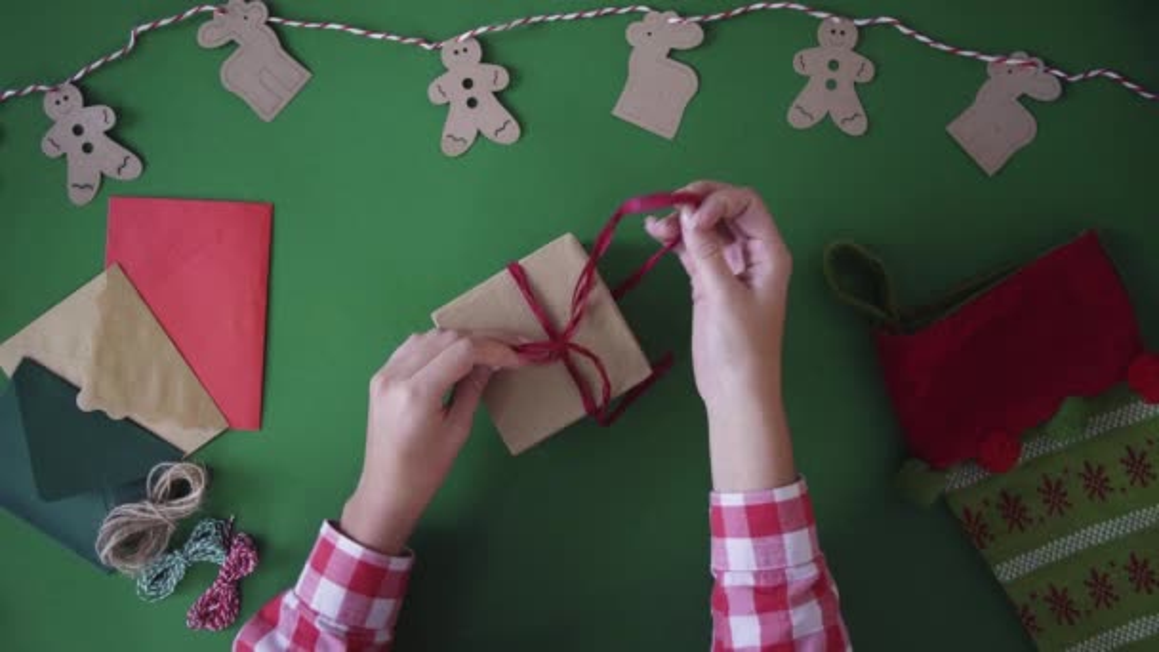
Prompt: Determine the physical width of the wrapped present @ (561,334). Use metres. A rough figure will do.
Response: 0.13 m

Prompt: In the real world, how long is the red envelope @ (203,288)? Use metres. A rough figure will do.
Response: 0.17 m

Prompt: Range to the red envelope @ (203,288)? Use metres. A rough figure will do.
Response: 0.61 m

